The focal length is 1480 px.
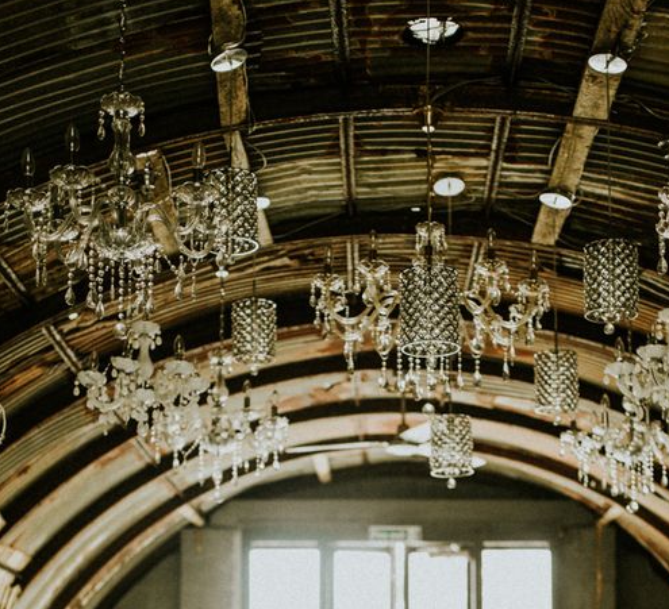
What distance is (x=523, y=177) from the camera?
9534 millimetres

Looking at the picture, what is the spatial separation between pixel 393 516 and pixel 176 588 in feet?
9.52

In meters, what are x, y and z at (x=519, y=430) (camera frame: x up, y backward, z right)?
(-1.27, -14.93, 1.87)

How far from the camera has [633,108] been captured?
817cm

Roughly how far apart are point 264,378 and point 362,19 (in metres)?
6.10

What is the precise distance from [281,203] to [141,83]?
2270mm

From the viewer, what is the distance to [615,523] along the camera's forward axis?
1843cm

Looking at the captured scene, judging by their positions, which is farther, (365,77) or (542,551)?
(542,551)

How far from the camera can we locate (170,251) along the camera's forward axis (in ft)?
34.0

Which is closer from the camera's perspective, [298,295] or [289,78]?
[289,78]

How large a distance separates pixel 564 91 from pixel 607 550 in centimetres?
1132

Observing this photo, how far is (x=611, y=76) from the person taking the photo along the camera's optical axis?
25.2ft

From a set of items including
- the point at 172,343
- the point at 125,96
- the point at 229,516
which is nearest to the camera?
the point at 125,96

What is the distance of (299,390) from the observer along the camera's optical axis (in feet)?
46.4

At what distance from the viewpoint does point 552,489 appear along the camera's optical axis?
1867 centimetres

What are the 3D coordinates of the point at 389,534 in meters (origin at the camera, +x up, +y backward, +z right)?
(-2.91, -18.69, 0.70)

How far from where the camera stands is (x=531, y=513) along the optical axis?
61.3 feet

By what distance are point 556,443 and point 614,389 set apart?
1909 millimetres

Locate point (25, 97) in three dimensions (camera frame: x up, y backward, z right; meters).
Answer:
(1.04, -7.53, -1.55)

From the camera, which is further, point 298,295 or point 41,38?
point 298,295

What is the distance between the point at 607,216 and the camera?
991 centimetres

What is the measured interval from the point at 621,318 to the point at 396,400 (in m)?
7.53

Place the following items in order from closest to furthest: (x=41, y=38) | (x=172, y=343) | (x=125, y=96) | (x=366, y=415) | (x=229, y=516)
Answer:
(x=125, y=96)
(x=41, y=38)
(x=172, y=343)
(x=366, y=415)
(x=229, y=516)
